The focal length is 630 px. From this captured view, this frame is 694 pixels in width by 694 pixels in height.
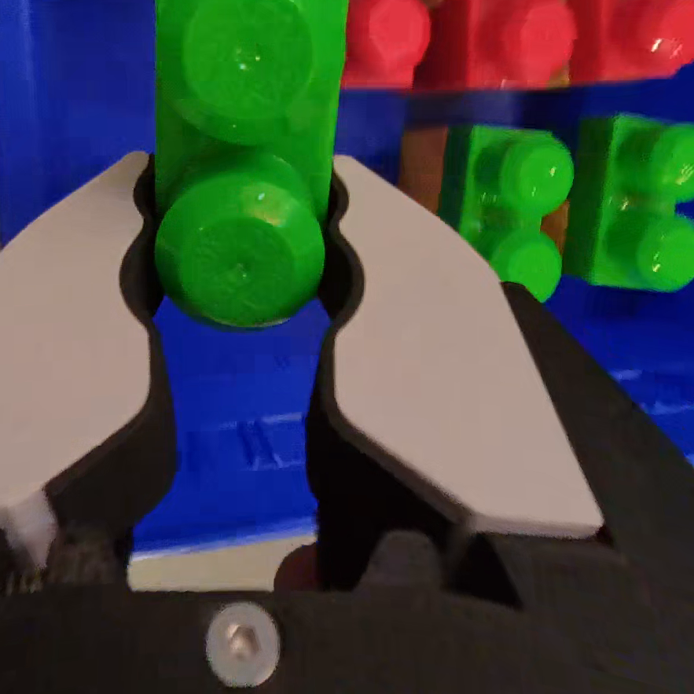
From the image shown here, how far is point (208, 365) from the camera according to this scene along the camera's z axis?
26.8cm

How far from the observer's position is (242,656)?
59mm

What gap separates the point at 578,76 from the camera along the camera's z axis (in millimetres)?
242

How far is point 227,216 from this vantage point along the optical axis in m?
0.09

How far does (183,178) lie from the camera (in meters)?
0.10

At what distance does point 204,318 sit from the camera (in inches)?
4.04

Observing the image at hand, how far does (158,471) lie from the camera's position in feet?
0.25
